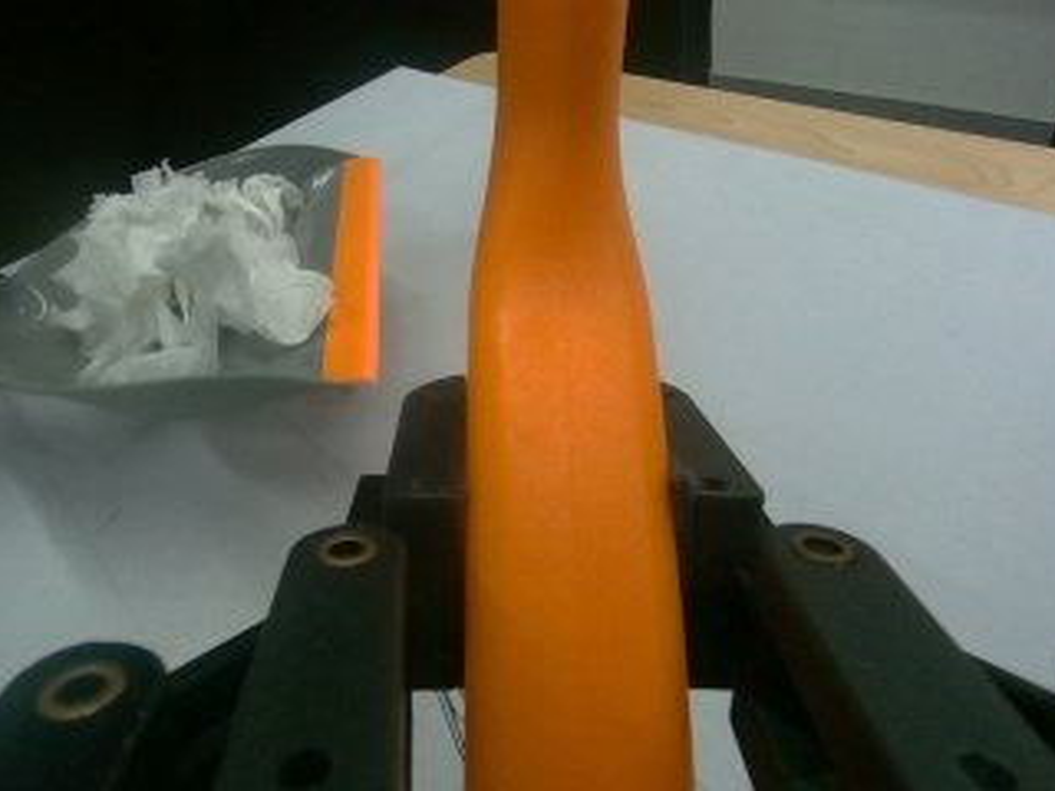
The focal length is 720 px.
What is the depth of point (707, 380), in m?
0.289
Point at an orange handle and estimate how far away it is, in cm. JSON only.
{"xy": [578, 660], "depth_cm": 7.0}
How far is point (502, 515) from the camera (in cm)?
7.7
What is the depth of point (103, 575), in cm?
27.5
